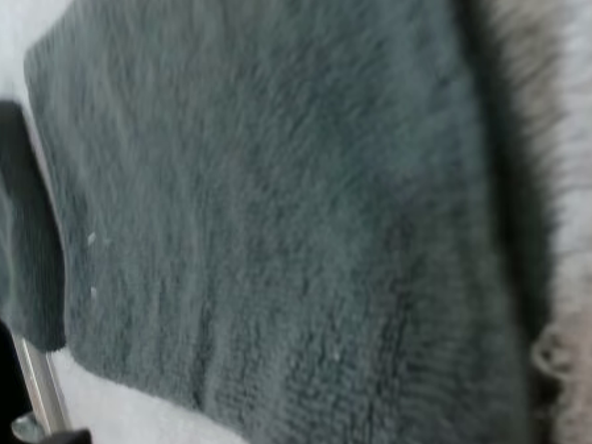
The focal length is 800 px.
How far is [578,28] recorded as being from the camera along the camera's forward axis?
4.01 inches

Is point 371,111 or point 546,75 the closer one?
point 546,75

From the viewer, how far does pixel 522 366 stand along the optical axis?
0.13 meters

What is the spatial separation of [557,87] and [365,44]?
4.5 cm

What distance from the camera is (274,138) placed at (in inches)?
7.23

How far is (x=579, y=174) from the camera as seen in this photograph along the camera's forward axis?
108 mm

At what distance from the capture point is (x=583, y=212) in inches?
4.30

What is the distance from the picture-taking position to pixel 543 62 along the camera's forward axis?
0.354ft

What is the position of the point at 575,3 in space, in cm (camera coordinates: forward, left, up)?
(10.2, -3.5, 2.8)

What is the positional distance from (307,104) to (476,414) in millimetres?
71

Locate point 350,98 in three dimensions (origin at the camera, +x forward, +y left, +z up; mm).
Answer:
(153, -10, 24)

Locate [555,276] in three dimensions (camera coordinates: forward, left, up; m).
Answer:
(0.120, -0.039, -0.008)

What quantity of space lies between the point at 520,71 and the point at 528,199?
0.064 feet

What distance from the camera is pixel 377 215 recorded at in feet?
0.50

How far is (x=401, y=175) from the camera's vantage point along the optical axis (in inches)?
5.69

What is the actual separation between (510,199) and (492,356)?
0.090 feet

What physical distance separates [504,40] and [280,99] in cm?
6.9

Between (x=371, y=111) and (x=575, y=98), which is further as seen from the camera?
(x=371, y=111)

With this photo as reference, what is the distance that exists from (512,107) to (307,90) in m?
0.06

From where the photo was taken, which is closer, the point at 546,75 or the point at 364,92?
the point at 546,75

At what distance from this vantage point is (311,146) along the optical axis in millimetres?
169
